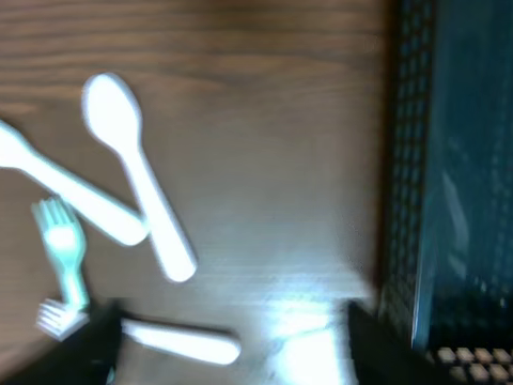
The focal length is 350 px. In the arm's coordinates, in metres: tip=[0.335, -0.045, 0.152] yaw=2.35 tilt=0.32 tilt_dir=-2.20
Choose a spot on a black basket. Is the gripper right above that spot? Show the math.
Black basket: pixel (475, 292)
Going straight down, the gripper lands at: (239, 209)
Gap right in the picture ≈ 0.171 m
Gap up in the picture ≈ -0.056 m
Picture right, in the arm's axes = (cos(yaw), sin(yaw)) = (cos(2.35), sin(2.35)) = (-0.703, 0.711)
Picture up, in the arm's axes = (-sin(yaw), cos(yaw)) = (-0.711, -0.703)
Move = gap right · picture right + gap up · picture up = 0.171 · (-0.703, 0.711) + (-0.056) · (-0.711, -0.703) = (-0.080, 0.161) m
Goal = tip + move = (0.335, -0.045) + (-0.080, 0.161) = (0.255, 0.116) m
Length of the move = √((-0.080)² + 0.161²) = 0.180 m
Lined up (within 0.02 m)? 0.180 ≥ 0.02, so no
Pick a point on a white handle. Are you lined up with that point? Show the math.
White handle: pixel (211, 347)
Going straight down, the gripper lands at: (239, 209)
Gap right in the picture ≈ -0.021 m
Gap up in the picture ≈ -0.110 m
Picture right, in the arm's axes = (cos(yaw), sin(yaw)) = (cos(2.35), sin(2.35)) = (-0.703, 0.711)
Picture up, in the arm's axes = (-sin(yaw), cos(yaw)) = (-0.711, -0.703)
Move = gap right · picture right + gap up · picture up = -0.021 · (-0.703, 0.711) + (-0.110) · (-0.711, -0.703) = (0.093, 0.062) m
Goal = tip + move = (0.335, -0.045) + (0.093, 0.062) = (0.428, 0.017) m
Length of the move = √(0.093² + 0.062²) = 0.112 m
Lined up (within 0.02 m)? 0.112 ≥ 0.02, so no
